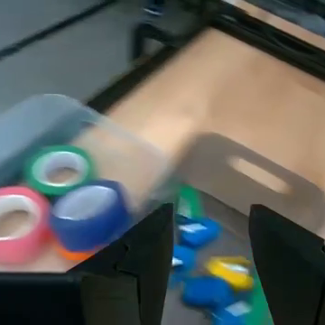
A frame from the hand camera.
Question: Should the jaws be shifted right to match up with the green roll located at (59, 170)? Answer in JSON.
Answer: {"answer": false}

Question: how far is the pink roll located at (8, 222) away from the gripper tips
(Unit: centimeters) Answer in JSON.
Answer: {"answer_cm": 23.3}

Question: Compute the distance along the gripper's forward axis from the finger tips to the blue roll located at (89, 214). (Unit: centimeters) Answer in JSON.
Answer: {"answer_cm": 10.1}

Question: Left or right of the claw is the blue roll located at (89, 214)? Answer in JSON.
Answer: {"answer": "left"}

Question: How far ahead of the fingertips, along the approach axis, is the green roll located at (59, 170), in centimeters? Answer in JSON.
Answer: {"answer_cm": 17.8}

